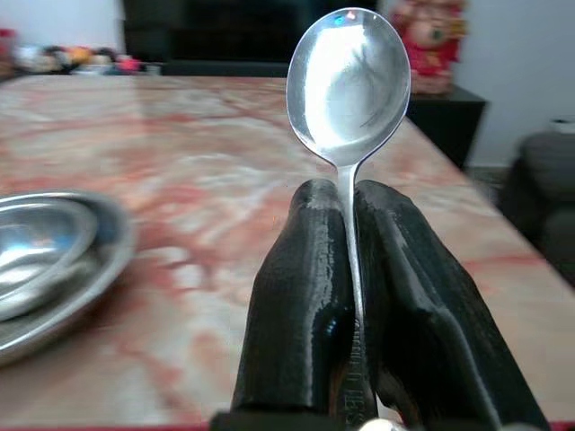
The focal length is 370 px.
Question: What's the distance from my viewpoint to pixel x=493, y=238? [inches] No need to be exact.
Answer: 14

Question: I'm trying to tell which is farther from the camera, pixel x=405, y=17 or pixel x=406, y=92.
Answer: pixel x=405, y=17

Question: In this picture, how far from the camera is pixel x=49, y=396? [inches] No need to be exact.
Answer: 8

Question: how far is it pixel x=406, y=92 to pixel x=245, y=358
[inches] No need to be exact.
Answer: 4

